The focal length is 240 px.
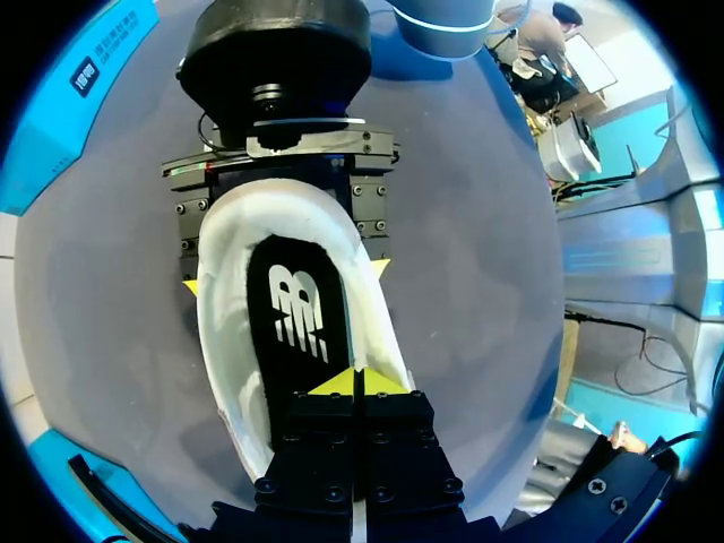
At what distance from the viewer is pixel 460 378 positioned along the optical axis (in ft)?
0.68

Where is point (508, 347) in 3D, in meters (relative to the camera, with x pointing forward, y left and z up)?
(0.222, -0.166, -0.079)

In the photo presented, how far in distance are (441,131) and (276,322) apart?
234 mm

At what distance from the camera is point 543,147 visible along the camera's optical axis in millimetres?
1234

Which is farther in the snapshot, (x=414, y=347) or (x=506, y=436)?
(x=506, y=436)

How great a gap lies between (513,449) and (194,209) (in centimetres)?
46.0

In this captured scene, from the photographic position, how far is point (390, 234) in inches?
7.46

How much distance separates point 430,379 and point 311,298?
5.41 inches

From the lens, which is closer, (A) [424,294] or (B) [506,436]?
(A) [424,294]

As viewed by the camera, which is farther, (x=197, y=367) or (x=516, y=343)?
(x=516, y=343)

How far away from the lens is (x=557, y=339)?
25.0 centimetres

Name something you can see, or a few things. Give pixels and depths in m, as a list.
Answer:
- black insole (301, 327): 0.135 m

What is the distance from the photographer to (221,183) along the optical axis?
0.516 ft

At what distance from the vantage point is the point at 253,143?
0.09m

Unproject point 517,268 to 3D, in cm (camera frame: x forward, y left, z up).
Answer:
(22.5, -17.5, 0.9)

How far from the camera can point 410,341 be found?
19.2 cm

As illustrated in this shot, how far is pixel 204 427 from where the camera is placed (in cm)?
14.9

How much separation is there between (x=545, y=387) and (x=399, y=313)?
0.28 metres
